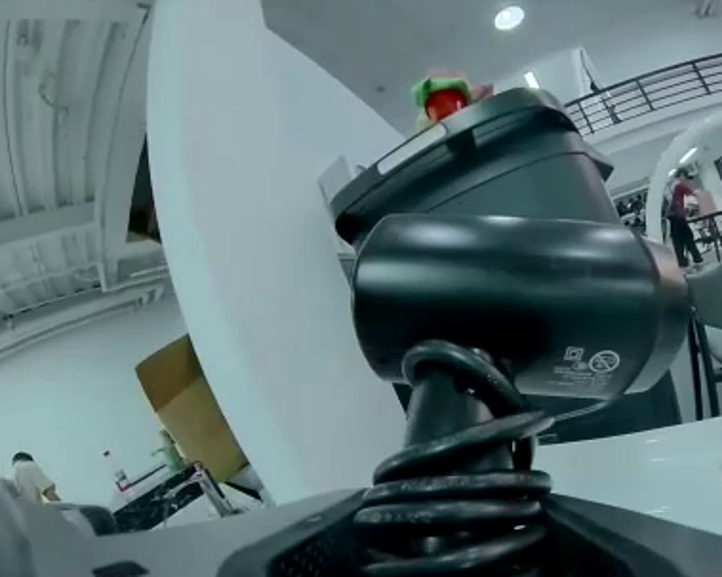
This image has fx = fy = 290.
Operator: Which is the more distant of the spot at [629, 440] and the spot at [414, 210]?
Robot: The spot at [414, 210].
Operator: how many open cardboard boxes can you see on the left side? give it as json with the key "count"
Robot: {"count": 1}
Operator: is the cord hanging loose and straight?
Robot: no, it's wrapped around
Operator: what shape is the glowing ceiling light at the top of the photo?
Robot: round
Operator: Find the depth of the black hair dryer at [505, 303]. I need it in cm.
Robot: 9.4cm.
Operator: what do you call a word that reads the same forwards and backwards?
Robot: a word like that is called a palindrome.
